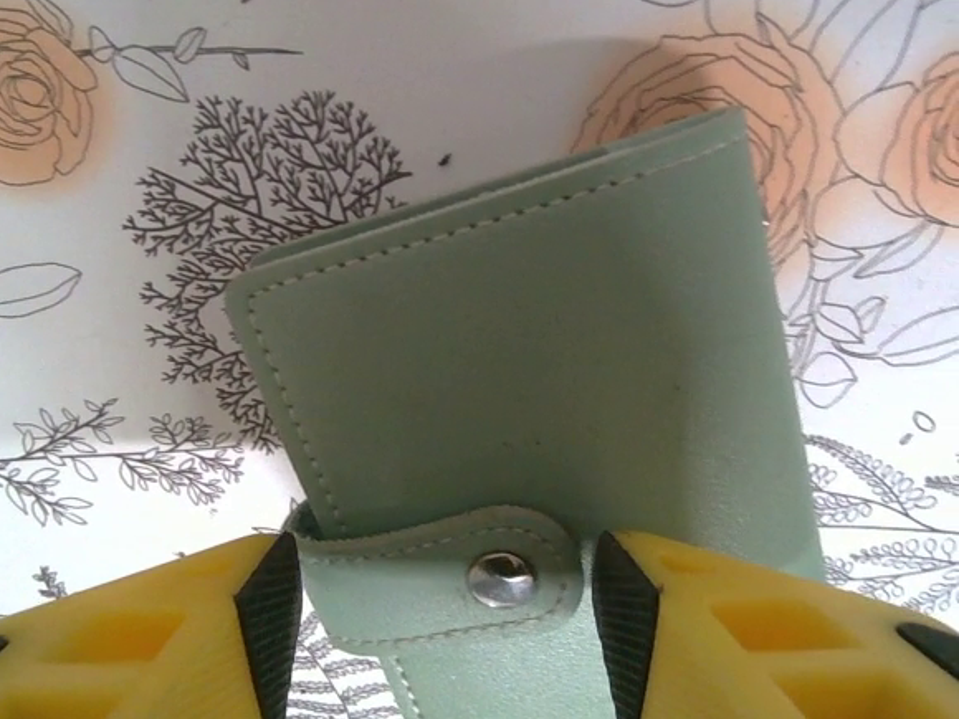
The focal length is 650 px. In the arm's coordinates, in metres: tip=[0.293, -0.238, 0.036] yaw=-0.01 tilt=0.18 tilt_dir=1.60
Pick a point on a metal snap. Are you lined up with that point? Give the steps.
Metal snap: at (501, 576)
Where the gripper would land: (447, 562)
Offset right in the picture ≈ 0.007 m
Offset up in the picture ≈ -0.001 m
Picture right, in the arm's axes = (cos(yaw), sin(yaw)) = (cos(-0.01), sin(-0.01)) = (1.000, -0.010)
Picture up, in the arm's axes = (-sin(yaw), cos(yaw)) = (0.010, 1.000)
Move = offset right × picture right + offset up × picture up = 0.007 × (1.000, -0.010) + (-0.001) × (0.010, 1.000) = (0.007, -0.001) m
Goal = tip + move = (0.293, -0.238) + (0.007, -0.001) = (0.300, -0.239) m
Length of the move = √(0.007² + (-0.001)²) = 0.007 m
Lined up (within 0.02 m)? 0.007 < 0.02, so yes
